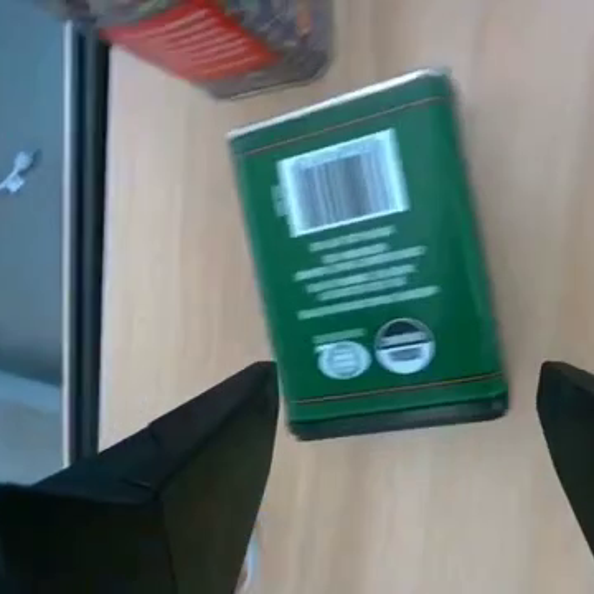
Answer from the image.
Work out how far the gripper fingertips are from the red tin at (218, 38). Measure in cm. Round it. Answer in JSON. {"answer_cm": 9}
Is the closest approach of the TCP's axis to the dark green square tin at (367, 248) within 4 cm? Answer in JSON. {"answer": true}
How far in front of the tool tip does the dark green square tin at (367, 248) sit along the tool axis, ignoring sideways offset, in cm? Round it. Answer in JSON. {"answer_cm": 3}
